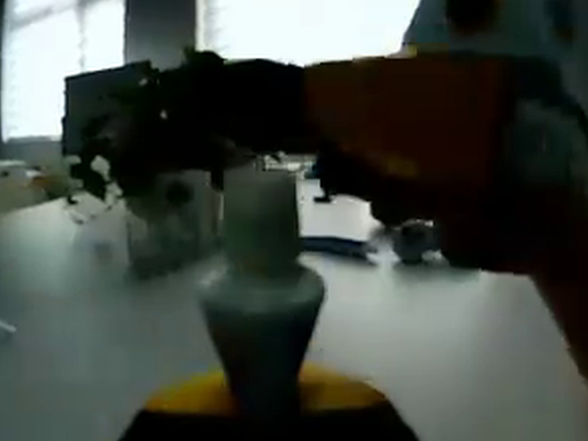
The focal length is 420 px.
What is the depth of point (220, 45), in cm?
254.9
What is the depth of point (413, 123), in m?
0.076
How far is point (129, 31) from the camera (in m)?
2.748
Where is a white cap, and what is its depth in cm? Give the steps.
Location: (262, 218)
Endpoints: (260, 170), (260, 272)
Apparent span = 272 - 170 = 102 px
Actual span ≈ 1.9 cm
Depth = focal length × actual span / apparent span = 420 × 1.9 / 102 = 7.8 cm
